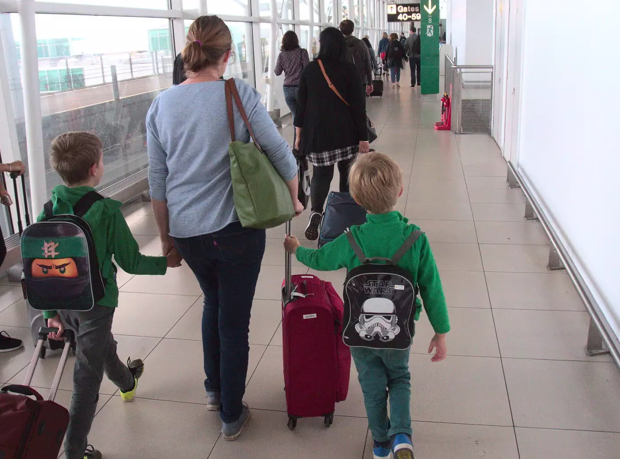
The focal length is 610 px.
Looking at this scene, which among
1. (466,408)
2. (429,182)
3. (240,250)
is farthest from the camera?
(429,182)

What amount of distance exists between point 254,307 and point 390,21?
66.2 feet

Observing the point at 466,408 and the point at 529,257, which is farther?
the point at 529,257

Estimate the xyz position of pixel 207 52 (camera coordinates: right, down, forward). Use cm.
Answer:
(-34, -59, 204)

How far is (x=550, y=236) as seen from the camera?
3696 mm

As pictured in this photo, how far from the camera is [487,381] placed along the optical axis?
2.76 metres

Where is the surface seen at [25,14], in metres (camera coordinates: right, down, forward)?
(-1.94, -1.46, 4.19)

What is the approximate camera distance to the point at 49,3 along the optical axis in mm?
4702

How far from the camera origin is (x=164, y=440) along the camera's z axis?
8.03 feet

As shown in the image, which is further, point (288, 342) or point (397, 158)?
point (397, 158)

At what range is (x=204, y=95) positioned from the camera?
205cm

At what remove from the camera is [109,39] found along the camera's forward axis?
6301 millimetres

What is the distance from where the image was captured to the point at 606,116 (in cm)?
290

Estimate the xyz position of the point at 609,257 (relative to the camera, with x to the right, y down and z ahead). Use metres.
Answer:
(1.40, 0.13, 2.89)

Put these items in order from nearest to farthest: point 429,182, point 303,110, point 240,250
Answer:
point 240,250 → point 303,110 → point 429,182

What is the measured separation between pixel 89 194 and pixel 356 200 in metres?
0.92

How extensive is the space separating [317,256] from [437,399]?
3.19 feet

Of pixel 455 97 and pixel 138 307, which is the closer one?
pixel 138 307

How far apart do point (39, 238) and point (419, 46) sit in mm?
15580

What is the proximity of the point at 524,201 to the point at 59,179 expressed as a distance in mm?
4154

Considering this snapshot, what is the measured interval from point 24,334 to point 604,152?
126 inches

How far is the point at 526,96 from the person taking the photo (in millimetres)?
5426

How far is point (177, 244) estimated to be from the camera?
7.41 ft
